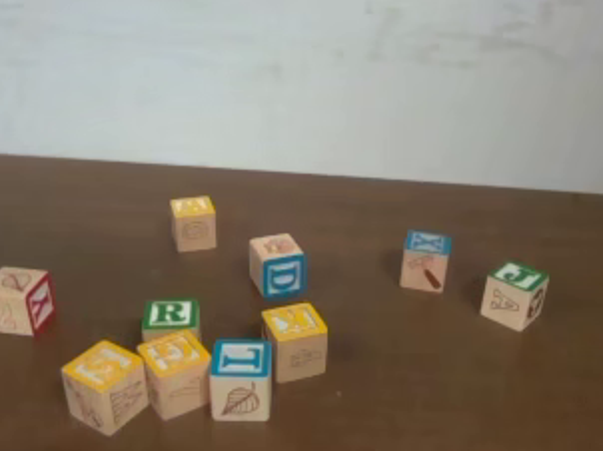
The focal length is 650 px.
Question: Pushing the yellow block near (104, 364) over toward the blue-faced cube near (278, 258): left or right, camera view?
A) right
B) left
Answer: A

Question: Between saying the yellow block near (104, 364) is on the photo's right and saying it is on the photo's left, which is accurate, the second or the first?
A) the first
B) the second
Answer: B

